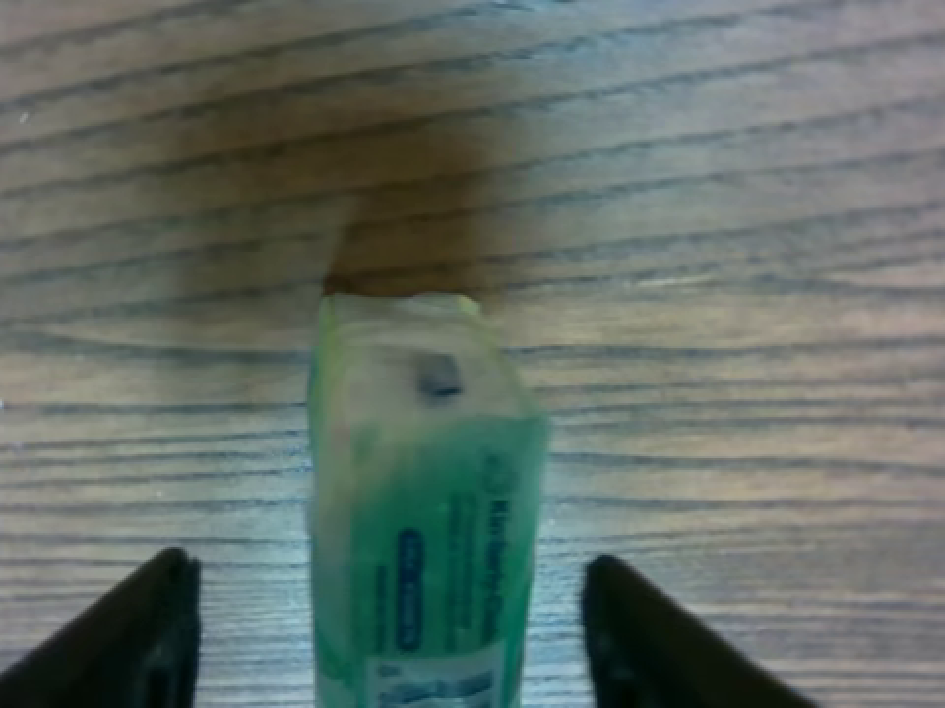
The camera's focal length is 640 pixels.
In the gripper frame, what is the left/right and up/down move toward the box at pixel (424, 490) in m? Count right and down as positive.
[+0.00, -0.03]
